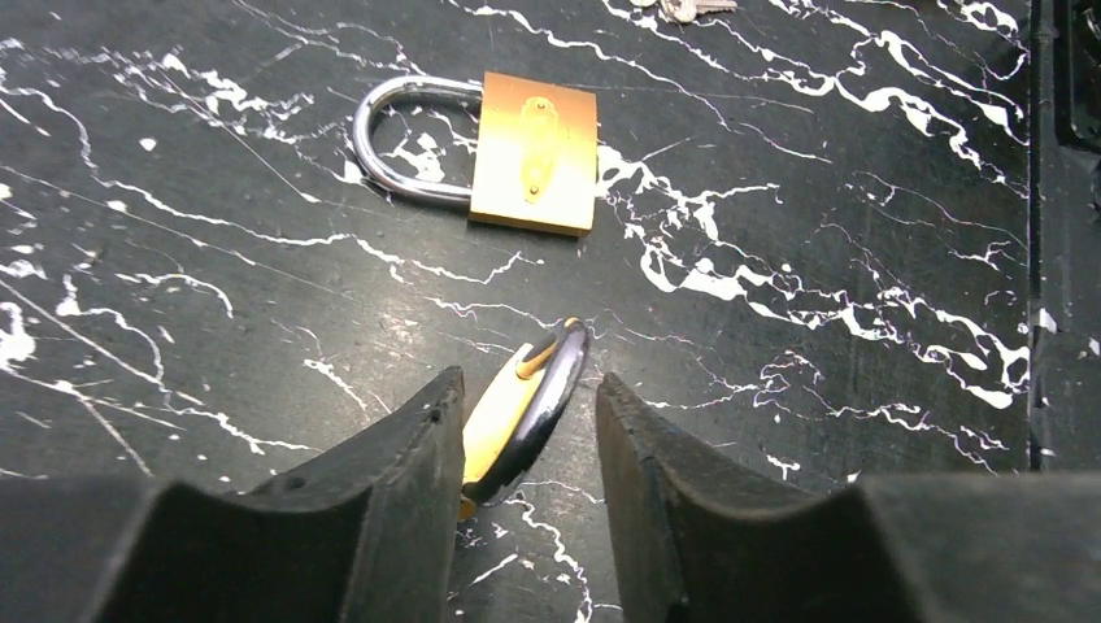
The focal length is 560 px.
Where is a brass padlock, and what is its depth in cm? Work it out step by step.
Location: (532, 191)
Edge pixels: (354, 125), (596, 164)
Size in pixels = √((596 - 354)² + (164 - 125)²) = 245 px
Actual size ≈ 9.9 cm
Depth = focal length × actual size / size in pixels = 560 × 9.9 / 245 = 22.6 cm
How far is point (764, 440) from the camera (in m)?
0.238
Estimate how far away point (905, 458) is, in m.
0.253
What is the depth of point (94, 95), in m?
0.209
